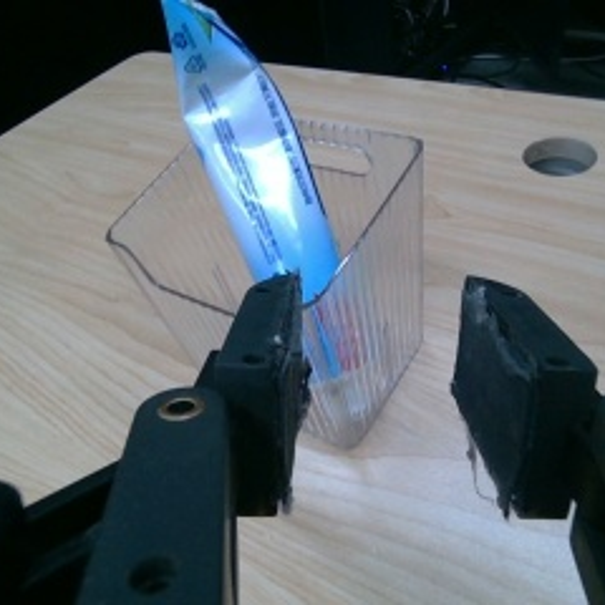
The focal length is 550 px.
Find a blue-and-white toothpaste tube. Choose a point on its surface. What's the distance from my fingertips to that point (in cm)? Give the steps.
Where the fingertips would meet: at (380, 334), depth ≈ 11.2 cm
Blue-and-white toothpaste tube: at (235, 114), depth ≈ 23.4 cm
Ahead = object depth - fingertip depth = 23.4 - 11.2 = 12.2 cm
Right of the fingertips ≈ -5.2 cm
Down from the fingertips ≈ -8.7 cm
Straight-line distance = sqrt(ahead^2 + right^2 + down^2) = sqrt(12.2^2 + (-5.2)^2 + (-8.7)^2) = 15.9 cm
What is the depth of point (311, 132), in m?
0.245
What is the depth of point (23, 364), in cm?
33.6
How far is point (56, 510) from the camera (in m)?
0.064
